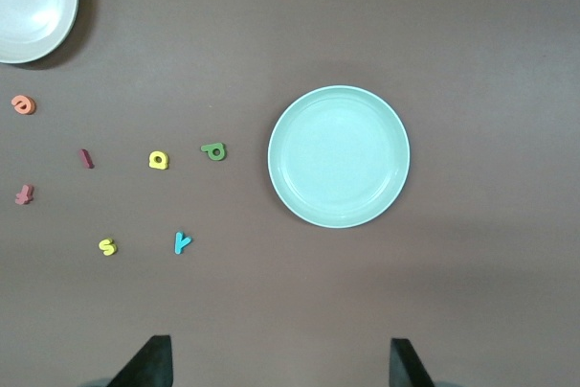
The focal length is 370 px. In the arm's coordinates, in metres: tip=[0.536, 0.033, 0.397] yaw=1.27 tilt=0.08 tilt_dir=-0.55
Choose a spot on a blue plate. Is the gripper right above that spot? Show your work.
Blue plate: pixel (339, 151)
Where the gripper would land: (303, 200)
Offset right in the image ≈ 0.052 m
Offset up in the image ≈ 0.071 m
Image right, in the arm's axes = (cos(yaw), sin(yaw)) = (cos(1.27), sin(1.27)) = (0.296, 0.955)
Image up, in the arm's axes = (-sin(yaw), cos(yaw)) = (-0.955, 0.296)
Move = offset right · image right + offset up · image up = 0.052 · (0.296, 0.955) + 0.071 · (-0.955, 0.296) = (-0.052, 0.071) m
Goal = tip + move = (0.536, 0.033) + (-0.052, 0.071) = (0.484, 0.104) m
Length of the move = √((-0.052)² + 0.071²) = 0.088 m
Lined up (within 0.02 m)? 0.088 ≥ 0.02, so no
